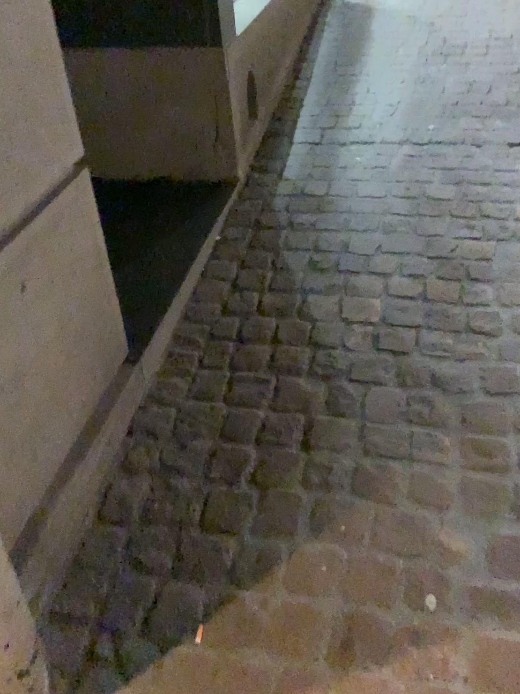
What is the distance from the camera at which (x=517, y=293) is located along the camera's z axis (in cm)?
198

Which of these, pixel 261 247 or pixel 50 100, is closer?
pixel 50 100

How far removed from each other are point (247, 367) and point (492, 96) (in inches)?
73.3

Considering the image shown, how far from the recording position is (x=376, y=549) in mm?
1416

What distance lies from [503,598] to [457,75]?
8.28 ft

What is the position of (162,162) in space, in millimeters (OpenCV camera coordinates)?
(-337, -634, 2550)

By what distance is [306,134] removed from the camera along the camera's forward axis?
2.88 metres

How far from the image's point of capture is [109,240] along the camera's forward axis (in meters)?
2.26

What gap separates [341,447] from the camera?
5.30ft

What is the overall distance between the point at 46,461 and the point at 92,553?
0.20m

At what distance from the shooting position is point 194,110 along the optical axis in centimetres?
242

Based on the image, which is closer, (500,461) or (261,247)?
(500,461)

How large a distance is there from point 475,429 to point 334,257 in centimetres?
76

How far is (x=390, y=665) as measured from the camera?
1247mm

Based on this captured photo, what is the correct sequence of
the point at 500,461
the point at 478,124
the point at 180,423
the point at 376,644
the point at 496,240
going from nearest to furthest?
the point at 376,644
the point at 500,461
the point at 180,423
the point at 496,240
the point at 478,124

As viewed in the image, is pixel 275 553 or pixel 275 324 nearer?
pixel 275 553

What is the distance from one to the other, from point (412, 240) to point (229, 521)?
1.11 metres

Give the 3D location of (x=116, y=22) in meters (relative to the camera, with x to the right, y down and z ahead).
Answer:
(-0.46, -1.03, 2.33)

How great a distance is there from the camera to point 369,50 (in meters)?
3.52

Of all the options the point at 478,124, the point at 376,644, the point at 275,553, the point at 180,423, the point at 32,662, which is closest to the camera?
the point at 32,662

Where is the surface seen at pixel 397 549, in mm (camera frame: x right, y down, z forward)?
(258, 378, 1414)

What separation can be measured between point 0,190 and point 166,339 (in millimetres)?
784

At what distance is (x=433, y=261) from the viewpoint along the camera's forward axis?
2.13 meters
